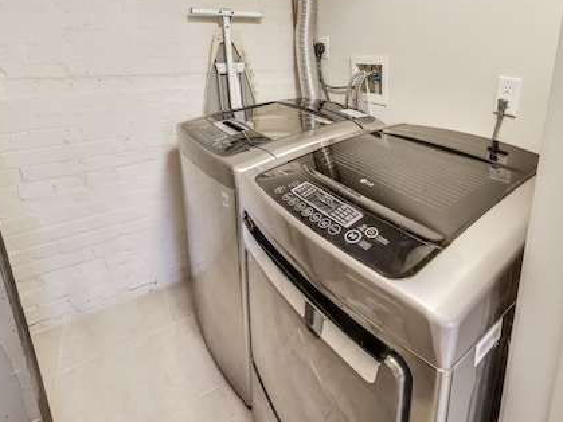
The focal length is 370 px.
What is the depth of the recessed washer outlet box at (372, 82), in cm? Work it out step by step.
Endpoints: (371, 55), (371, 103)
True span: about 21.4 cm
Apparent span = 103 - 55 = 48 px
Distance from the camera = focal length * true span / apparent span = 370 * 21.4 / 48 = 165.0 cm
